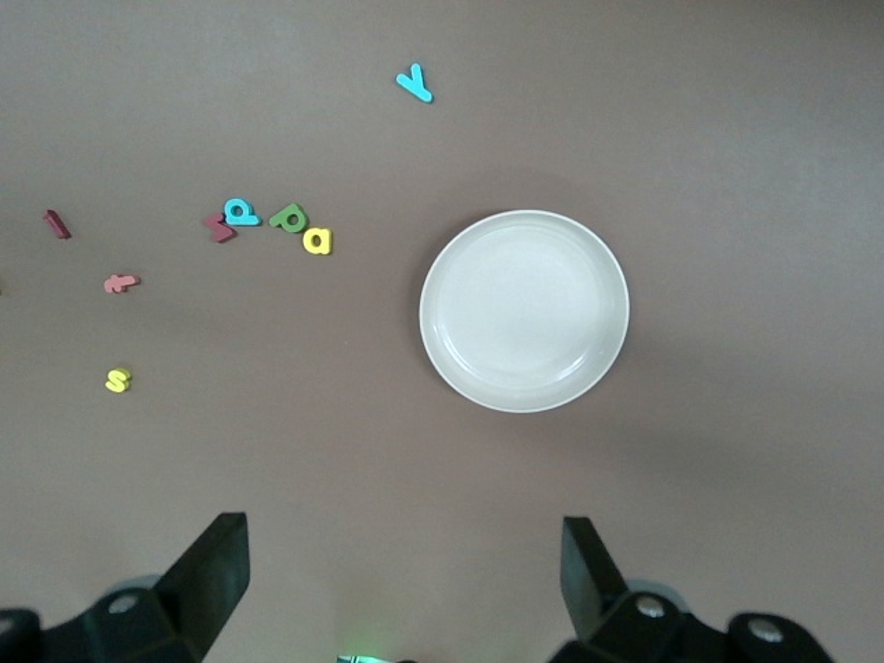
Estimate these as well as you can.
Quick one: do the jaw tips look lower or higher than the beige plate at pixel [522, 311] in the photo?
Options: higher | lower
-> lower
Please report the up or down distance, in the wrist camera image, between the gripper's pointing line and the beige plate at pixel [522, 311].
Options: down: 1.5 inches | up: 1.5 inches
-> up: 1.5 inches
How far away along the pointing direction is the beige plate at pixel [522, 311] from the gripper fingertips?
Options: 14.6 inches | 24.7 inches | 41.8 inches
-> 14.6 inches
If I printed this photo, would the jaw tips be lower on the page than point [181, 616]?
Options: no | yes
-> no
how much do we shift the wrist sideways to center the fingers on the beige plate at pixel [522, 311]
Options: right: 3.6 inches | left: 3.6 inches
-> right: 3.6 inches
